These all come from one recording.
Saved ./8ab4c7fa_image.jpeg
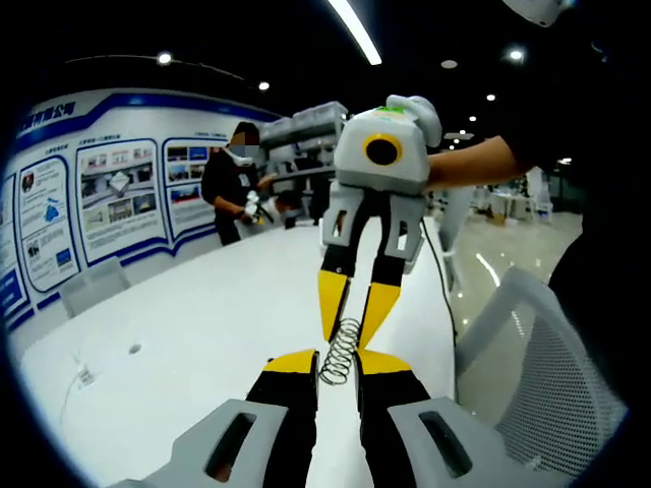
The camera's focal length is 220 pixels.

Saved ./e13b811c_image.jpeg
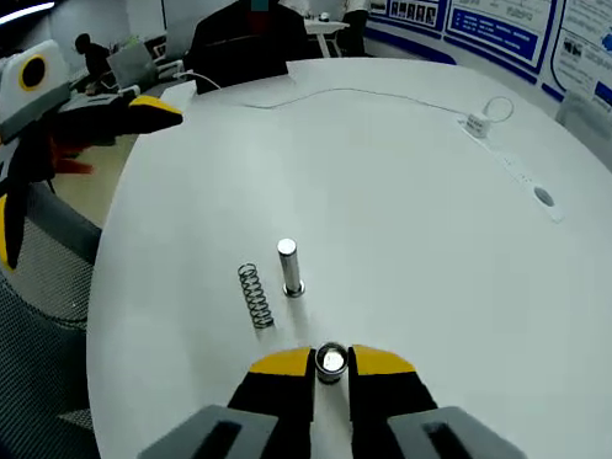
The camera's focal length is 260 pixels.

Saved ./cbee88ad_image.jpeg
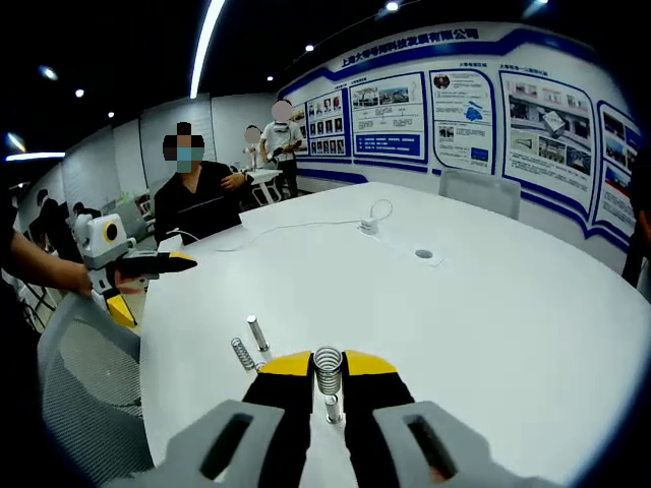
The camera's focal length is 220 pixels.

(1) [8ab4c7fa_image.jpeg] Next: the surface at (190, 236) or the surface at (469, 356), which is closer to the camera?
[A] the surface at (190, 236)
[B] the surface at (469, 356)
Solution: B
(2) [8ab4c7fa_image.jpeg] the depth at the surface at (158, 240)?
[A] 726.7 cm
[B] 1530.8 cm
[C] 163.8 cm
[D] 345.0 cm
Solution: C
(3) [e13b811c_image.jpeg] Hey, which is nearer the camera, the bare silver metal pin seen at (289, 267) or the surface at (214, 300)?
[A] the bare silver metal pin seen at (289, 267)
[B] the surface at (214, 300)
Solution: A
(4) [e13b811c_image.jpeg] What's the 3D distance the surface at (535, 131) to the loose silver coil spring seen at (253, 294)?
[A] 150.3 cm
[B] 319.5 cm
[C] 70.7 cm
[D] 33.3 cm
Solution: C
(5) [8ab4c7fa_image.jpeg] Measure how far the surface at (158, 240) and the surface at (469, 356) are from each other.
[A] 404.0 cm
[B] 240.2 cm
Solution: B
